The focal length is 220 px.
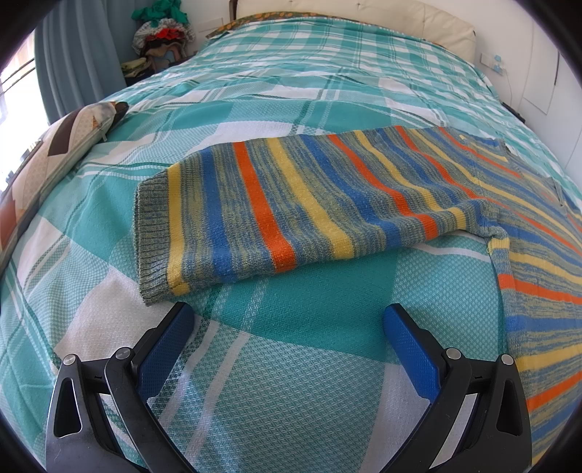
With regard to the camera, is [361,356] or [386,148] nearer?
[361,356]

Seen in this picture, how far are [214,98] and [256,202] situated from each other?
0.810 feet

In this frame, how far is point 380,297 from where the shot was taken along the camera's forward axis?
0.09 m

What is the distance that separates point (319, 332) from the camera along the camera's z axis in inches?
3.32

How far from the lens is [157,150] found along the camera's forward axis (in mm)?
182

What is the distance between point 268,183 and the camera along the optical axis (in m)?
0.14

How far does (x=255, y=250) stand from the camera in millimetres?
100

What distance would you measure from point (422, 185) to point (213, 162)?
15.0cm

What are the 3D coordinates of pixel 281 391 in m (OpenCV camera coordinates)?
(-0.002, 0.056, 0.070)

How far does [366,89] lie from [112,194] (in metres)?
0.37

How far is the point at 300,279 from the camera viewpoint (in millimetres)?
98

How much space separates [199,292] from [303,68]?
0.52 meters

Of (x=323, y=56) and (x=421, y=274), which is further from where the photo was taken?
(x=323, y=56)

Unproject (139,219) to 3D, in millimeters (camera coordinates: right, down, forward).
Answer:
(-88, -13, 112)

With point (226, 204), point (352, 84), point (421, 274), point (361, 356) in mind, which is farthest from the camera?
point (352, 84)

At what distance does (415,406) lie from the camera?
0.06 metres

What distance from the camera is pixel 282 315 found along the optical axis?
88mm

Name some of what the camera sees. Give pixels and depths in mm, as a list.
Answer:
- knit striped sweater (291, 203): 122 mm
- waffle-weave teal-and-white checked bedspread (276, 381): 72 mm
